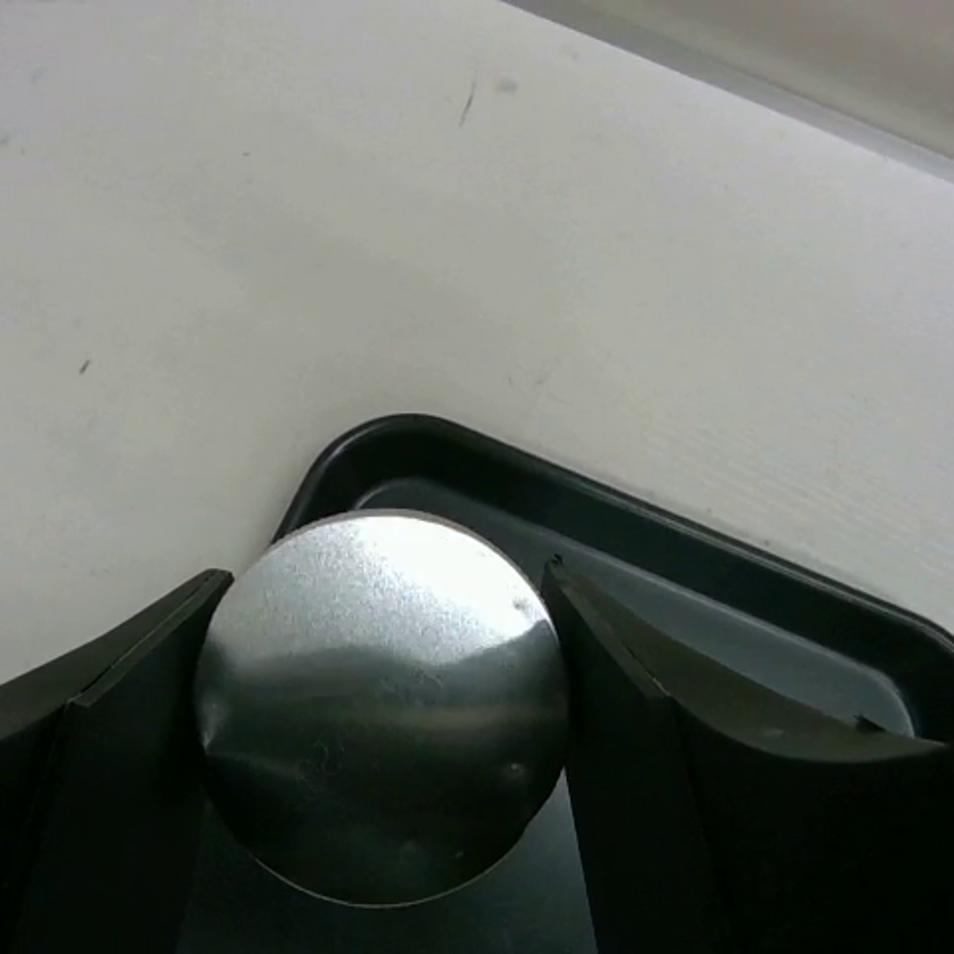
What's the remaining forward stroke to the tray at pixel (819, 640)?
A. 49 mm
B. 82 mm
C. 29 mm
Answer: A. 49 mm
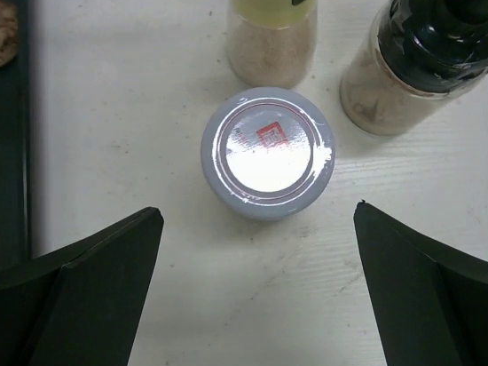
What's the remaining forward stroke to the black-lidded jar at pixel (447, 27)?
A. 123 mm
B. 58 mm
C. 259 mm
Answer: B. 58 mm
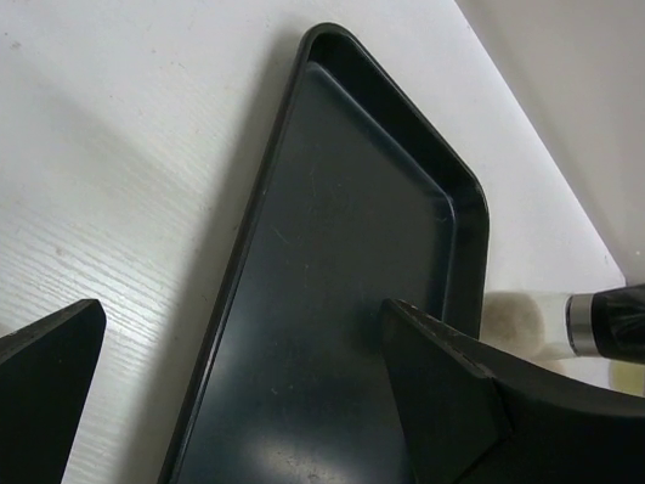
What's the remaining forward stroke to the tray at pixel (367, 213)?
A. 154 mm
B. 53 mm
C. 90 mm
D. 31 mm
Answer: A. 154 mm
